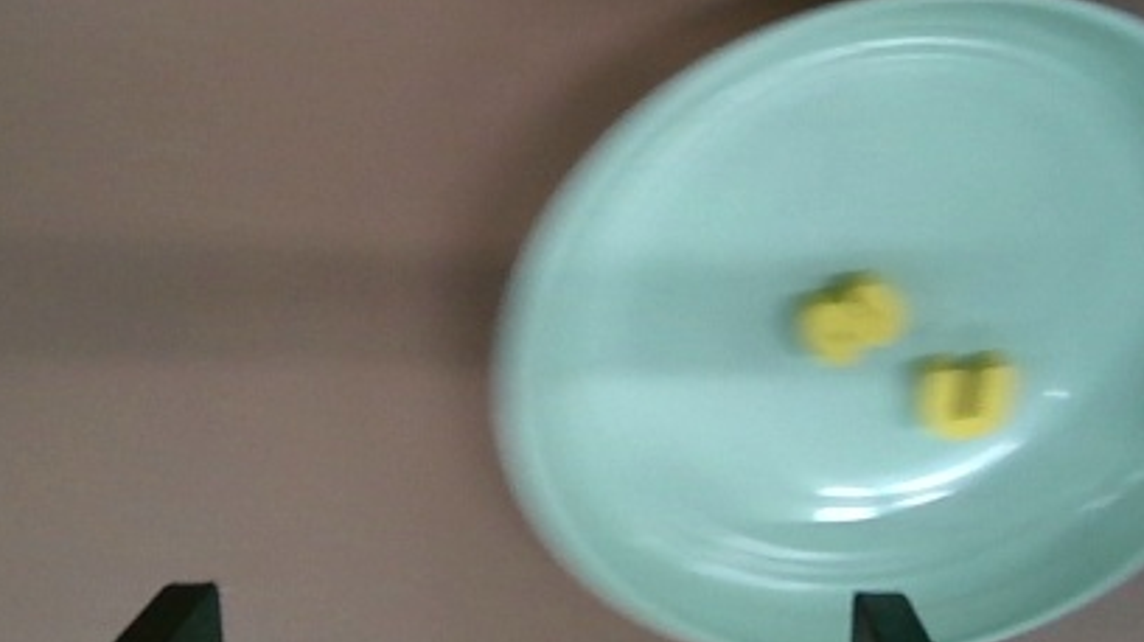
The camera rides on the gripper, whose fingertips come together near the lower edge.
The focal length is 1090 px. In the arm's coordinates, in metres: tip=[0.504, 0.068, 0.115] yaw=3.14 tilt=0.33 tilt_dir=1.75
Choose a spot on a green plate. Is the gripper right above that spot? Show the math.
Green plate: at (1075, 200)
Going straight down, the gripper lands at: (539, 305)
Error right in the picture: about 0.135 m
Error up in the picture: about 0.011 m
Picture right, in the arm's axes = (cos(yaw), sin(yaw)) = (cos(3.14), sin(3.14)) = (-1.000, 0.002)
Picture up, in the arm's axes = (-sin(yaw), cos(yaw)) = (-0.002, -1.000)
Move = error right * picture right + error up * picture up = 0.135 * (-1.000, 0.002) + 0.011 * (-0.002, -1.000) = (-0.135, -0.011) m
Goal = tip + move = (0.504, 0.068) + (-0.135, -0.011) = (0.369, 0.057) m
Distance to move = sqrt((-0.135)^2 + (-0.011)^2) = 0.135 m
Lined up (within 0.02 m)? 0.135 >= 0.02, so no
